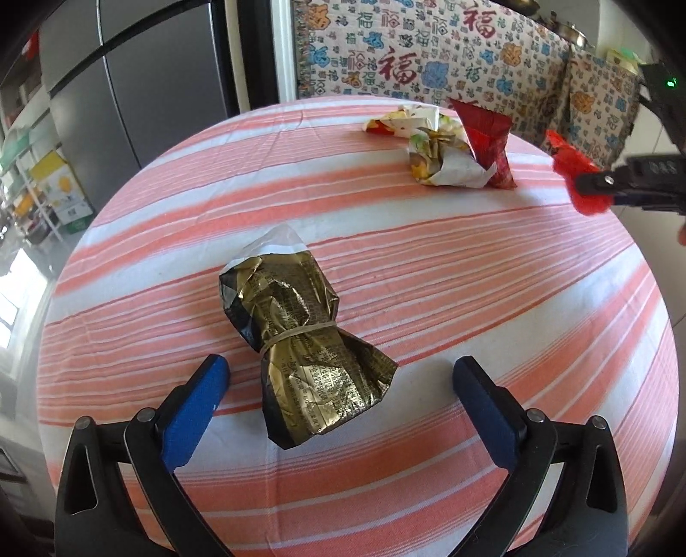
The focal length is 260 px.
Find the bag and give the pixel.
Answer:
(575,171)

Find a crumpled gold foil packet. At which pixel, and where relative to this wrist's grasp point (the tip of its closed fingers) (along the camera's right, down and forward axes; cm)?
[299,334], offset (-1.4, -1.7, -4.1)

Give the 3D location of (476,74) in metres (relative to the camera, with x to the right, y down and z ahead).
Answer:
(0.423, -0.646, 0.548)

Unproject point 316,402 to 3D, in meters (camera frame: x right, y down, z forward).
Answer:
(-0.008, 0.038, 0.077)

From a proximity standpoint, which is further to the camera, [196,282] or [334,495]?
[196,282]

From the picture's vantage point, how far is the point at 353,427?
9.1 centimetres

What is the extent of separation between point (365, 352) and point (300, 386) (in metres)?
0.03

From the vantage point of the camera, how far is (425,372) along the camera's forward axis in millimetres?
104

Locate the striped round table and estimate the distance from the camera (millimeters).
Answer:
(471, 279), 135 millimeters

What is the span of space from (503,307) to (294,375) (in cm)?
11.3

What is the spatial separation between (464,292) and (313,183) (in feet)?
0.43

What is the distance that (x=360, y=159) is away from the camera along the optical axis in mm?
211

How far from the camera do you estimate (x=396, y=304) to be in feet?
0.41

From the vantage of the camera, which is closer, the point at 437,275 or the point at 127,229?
the point at 437,275

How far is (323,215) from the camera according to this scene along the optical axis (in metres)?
0.17

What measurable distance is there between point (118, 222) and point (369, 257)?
0.734ft

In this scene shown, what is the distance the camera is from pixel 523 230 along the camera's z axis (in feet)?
0.54

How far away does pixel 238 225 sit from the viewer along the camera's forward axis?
0.16m

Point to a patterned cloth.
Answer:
[428,56]

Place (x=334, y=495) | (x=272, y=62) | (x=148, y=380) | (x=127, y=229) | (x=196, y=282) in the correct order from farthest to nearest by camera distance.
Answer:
(x=272, y=62) > (x=127, y=229) > (x=196, y=282) > (x=148, y=380) > (x=334, y=495)

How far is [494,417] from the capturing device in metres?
0.07

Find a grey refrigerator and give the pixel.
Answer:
(142,86)
